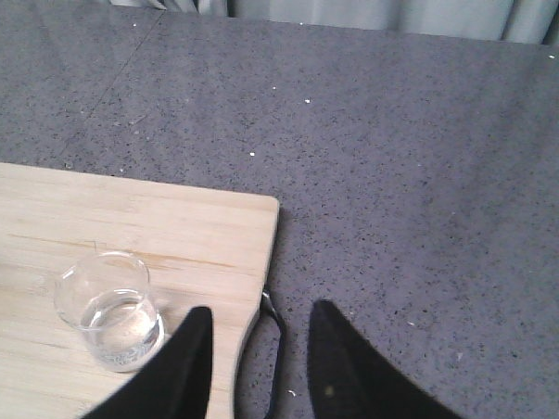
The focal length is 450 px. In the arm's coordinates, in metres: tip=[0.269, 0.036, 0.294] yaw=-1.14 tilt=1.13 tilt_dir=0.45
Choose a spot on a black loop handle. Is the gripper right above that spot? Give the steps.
Black loop handle: at (266, 371)
Going straight down, the gripper lands: below the image
Error right in the image ≈ -0.009 m
Error up in the image ≈ 0.070 m
Image right, in the arm's axes = (cos(yaw), sin(yaw)) = (cos(-1.14), sin(-1.14)) = (0.418, -0.909)
Image up, in the arm's axes = (-sin(yaw), cos(yaw)) = (0.909, 0.418)
Move = error right * image right + error up * image up = -0.009 * (0.418, -0.909) + 0.070 * (0.909, 0.418) = (0.060, 0.037) m
Goal = tip + move = (0.269, 0.036) + (0.060, 0.037) = (0.329, 0.073) m
Distance to move = sqrt(0.060^2 + 0.037^2) = 0.070 m
Lined up (within 0.02 m)? 0.070 >= 0.02, so no
